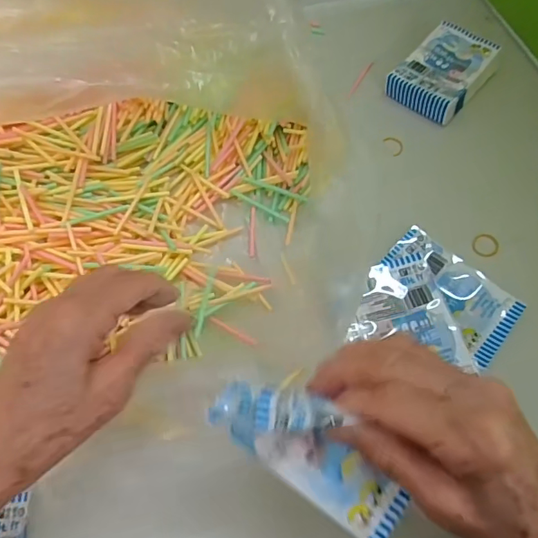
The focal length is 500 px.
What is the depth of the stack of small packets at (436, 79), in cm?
49.8
